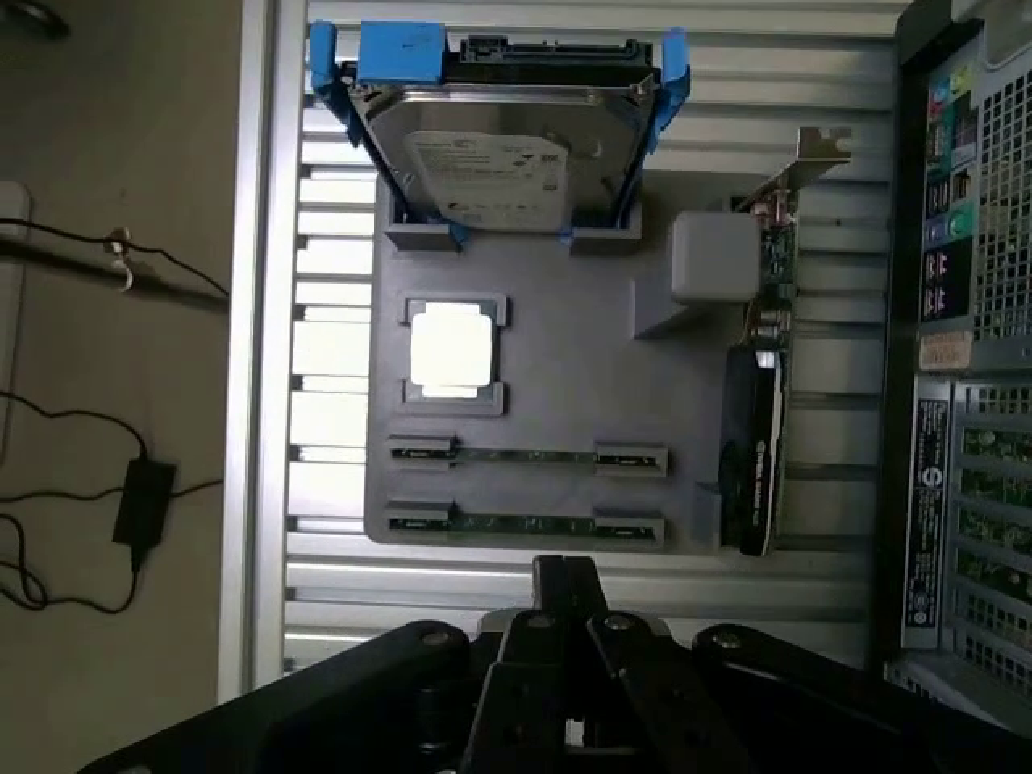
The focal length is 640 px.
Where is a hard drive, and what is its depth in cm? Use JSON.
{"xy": [495, 136], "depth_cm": 22.6}
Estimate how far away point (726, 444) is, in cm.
30.7
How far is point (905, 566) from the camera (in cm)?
32.9
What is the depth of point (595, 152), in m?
0.237
